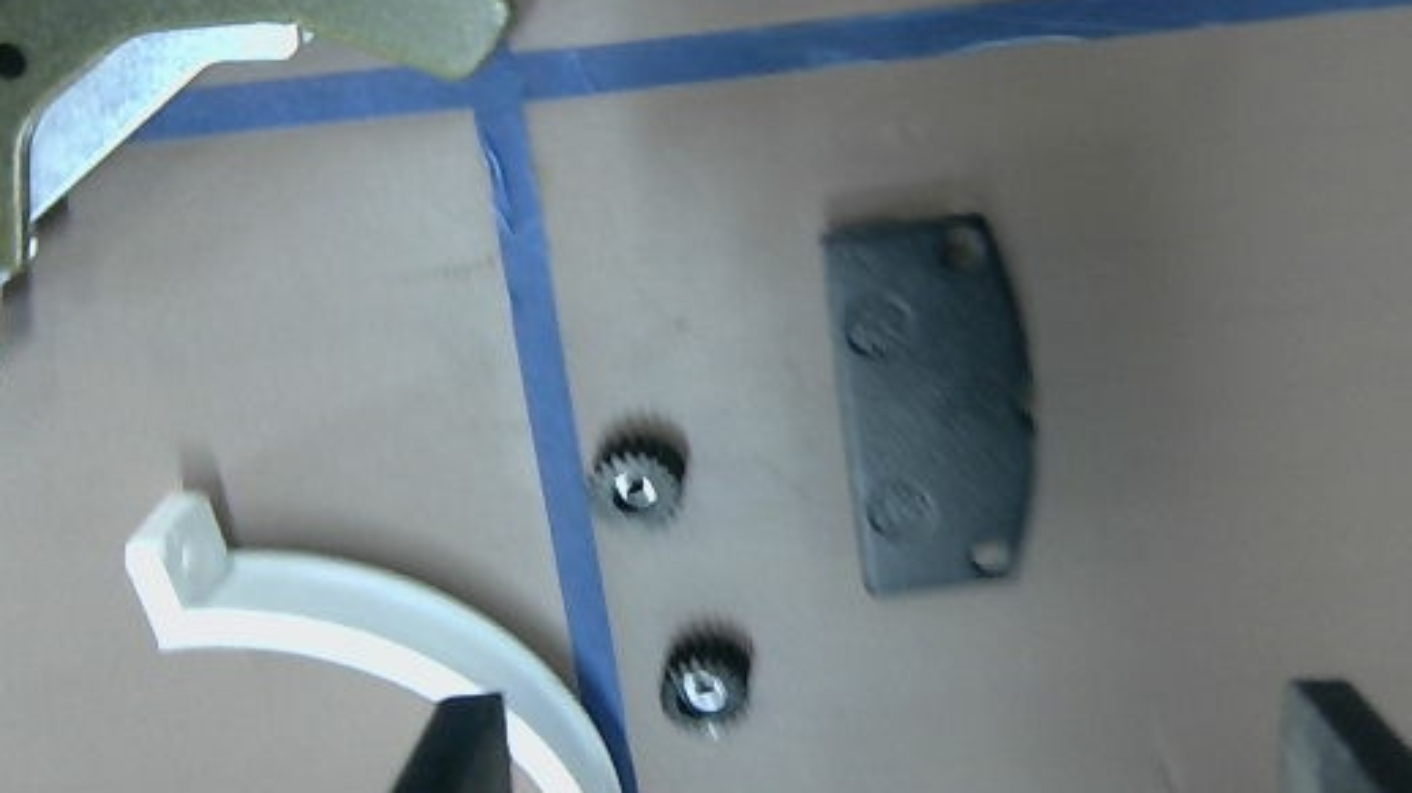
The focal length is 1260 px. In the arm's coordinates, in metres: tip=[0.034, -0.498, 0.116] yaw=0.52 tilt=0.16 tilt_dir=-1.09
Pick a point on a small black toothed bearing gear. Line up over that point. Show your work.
Small black toothed bearing gear: at (636, 472)
Where the gripper would land: (850, 383)
Offset right in the image ≈ -0.048 m
Offset up in the image ≈ -0.024 m
Image right, in the arm's axes = (cos(yaw), sin(yaw)) = (cos(0.52), sin(0.52)) = (0.868, 0.497)
Image up, in the arm's axes = (-sin(yaw), cos(yaw)) = (-0.497, 0.868)
Move = offset right · image right + offset up · image up = -0.048 · (0.868, 0.497) + (-0.024) · (-0.497, 0.868) = (-0.030, -0.045) m
New position = tip + move = (0.034, -0.498) + (-0.030, -0.045) = (0.004, -0.543) m
Distance to move = √((-0.030)² + (-0.045)²) = 0.054 m
Lined up to begin with (within 0.02 m)? 0.054 ≥ 0.02, so no
